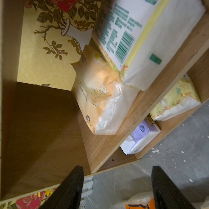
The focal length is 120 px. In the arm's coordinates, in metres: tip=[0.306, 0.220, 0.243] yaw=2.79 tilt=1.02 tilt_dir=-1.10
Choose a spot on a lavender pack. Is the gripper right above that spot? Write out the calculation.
Lavender pack: pixel (141, 137)
Spot straight below the gripper: (204, 144)
Gap right in the image ≈ -0.104 m
Gap up in the image ≈ 0.009 m
Image right, in the arm's axes = (cos(yaw), sin(yaw)) = (cos(2.79), sin(2.79)) = (-0.939, 0.344)
Image up, in the arm's axes = (-sin(yaw), cos(yaw)) = (-0.344, -0.939)
Move = gap right · image right + gap up · image up = -0.104 · (-0.939, 0.344) + 0.009 · (-0.344, -0.939) = (0.095, -0.044) m
Goal = tip + move = (0.306, 0.220) + (0.095, -0.044) = (0.401, 0.176) m
Distance to move = √(0.095² + (-0.044)²) = 0.105 m
Lined up (within 0.02 m)? 0.105 ≥ 0.02, so no
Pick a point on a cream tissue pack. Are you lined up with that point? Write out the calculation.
Cream tissue pack: pixel (98, 94)
Spot straight below the gripper: (204, 144)
Gap right in the image ≈ -0.058 m
Gap up in the image ≈ 0.074 m
Image right, in the arm's axes = (cos(yaw), sin(yaw)) = (cos(2.79), sin(2.79)) = (-0.939, 0.344)
Image up, in the arm's axes = (-sin(yaw), cos(yaw)) = (-0.344, -0.939)
Move = gap right · image right + gap up · image up = -0.058 · (-0.939, 0.344) + 0.074 · (-0.344, -0.939) = (0.029, -0.089) m
Goal = tip + move = (0.306, 0.220) + (0.029, -0.089) = (0.335, 0.131) m
Distance to move = √(0.029² + (-0.089)²) = 0.094 m
Lined up (within 0.02 m)? 0.094 ≥ 0.02, so no
